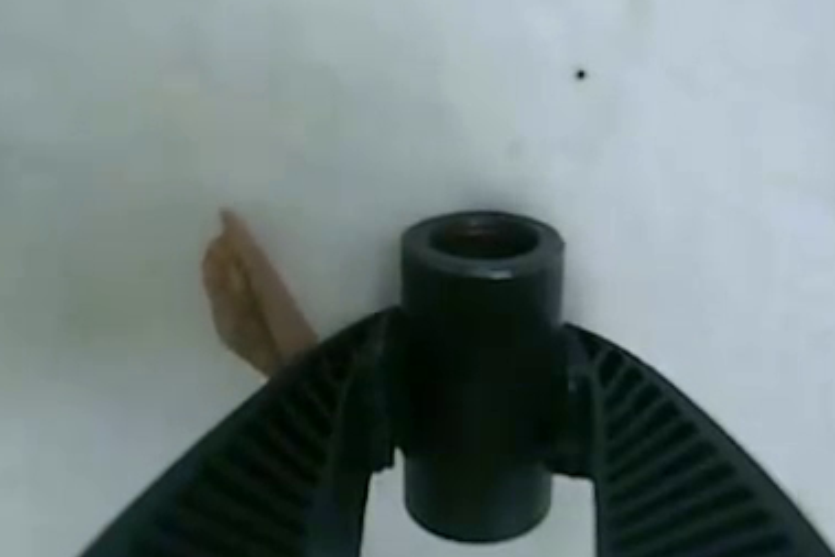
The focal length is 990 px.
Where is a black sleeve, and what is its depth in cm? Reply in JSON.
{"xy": [481, 373], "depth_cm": 10.7}
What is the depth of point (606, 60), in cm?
10.5
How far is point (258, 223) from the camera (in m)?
0.114
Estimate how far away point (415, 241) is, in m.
0.107
